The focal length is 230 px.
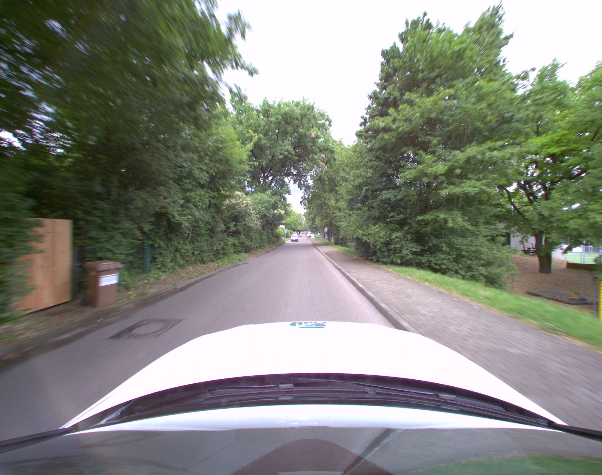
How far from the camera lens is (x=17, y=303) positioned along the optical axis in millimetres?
3635

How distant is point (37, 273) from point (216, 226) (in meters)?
6.76

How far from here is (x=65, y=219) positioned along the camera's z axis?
195 inches

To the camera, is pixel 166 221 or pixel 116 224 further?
pixel 166 221

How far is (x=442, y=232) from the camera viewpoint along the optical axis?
10.7 m

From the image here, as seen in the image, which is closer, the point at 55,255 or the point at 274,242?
the point at 55,255

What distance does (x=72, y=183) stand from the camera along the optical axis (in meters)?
5.32

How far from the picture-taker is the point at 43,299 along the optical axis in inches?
171

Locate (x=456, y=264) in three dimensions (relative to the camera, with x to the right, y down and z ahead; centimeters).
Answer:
(676, 124, 1006)

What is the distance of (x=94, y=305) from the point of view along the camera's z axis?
15.5 feet

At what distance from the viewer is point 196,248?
987cm

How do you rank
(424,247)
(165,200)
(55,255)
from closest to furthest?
1. (55,255)
2. (165,200)
3. (424,247)

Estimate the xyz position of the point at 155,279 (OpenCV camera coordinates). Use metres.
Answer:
(-4.64, 1.32, 7.00)

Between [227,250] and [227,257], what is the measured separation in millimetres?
752

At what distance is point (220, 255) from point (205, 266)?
237 centimetres

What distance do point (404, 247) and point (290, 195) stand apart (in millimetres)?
15619

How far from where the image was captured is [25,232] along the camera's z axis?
3.70m

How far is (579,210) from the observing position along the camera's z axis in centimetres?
984

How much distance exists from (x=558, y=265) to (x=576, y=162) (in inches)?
520

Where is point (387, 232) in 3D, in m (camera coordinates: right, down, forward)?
(3.95, -0.16, 10.89)

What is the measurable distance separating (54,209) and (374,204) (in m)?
11.2

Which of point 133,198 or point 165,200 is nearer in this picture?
point 133,198

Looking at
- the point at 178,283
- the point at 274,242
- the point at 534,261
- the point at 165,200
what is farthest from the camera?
the point at 274,242
